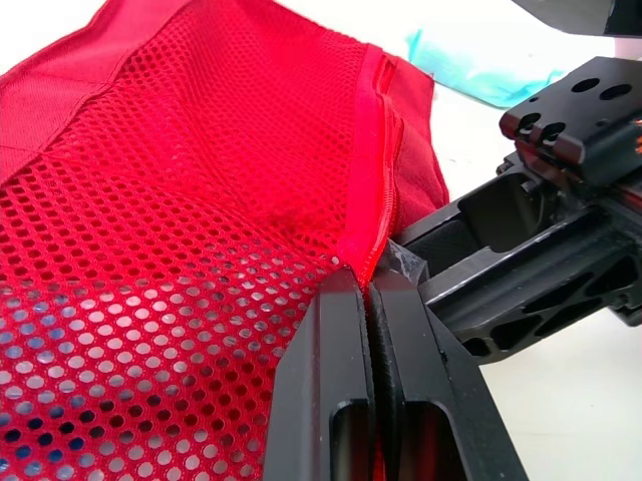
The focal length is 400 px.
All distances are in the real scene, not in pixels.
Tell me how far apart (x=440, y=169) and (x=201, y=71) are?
0.119m

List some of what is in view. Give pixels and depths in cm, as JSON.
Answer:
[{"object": "red fabric first-aid pouch", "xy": [150, 250], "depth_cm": 10.2}]

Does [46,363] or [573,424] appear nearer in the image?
[46,363]

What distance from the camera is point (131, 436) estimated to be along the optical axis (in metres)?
0.080

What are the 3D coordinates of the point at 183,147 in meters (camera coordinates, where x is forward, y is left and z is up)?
(0.126, 0.044, 0.031)

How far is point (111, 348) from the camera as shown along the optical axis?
3.43 inches

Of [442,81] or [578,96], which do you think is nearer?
[578,96]

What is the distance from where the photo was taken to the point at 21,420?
77 mm

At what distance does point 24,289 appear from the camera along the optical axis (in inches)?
3.58

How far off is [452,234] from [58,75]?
6.11 inches

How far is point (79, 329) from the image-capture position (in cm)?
8.8

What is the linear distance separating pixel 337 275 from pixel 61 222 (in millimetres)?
75

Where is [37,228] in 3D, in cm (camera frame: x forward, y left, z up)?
(10.1, 7.3, 0.4)

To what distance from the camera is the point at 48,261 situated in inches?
3.75

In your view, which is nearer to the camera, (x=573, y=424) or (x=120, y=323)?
(x=120, y=323)

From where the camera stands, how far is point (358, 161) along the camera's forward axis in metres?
0.136

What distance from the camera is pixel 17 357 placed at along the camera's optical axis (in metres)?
0.083

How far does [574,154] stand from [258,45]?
141mm
